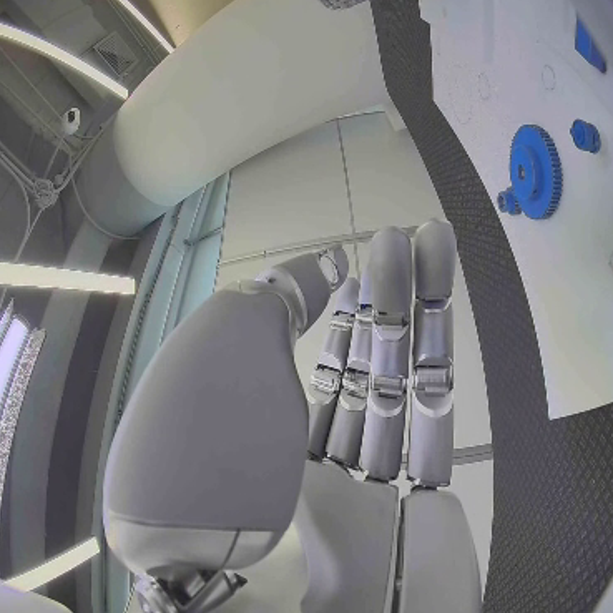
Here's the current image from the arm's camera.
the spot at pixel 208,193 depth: 223.7 centimeters
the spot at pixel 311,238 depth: 120.2 centimeters
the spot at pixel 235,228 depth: 139.9 centimeters
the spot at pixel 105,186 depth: 112.2 centimeters
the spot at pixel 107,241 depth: 139.0 centimeters
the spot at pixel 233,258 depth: 129.1 centimeters
